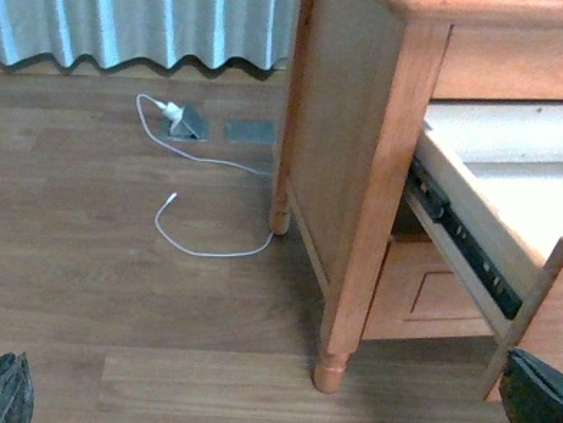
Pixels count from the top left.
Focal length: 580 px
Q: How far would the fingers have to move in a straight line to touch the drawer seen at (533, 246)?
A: 33.7 centimetres
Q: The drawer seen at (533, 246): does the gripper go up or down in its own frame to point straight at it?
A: down
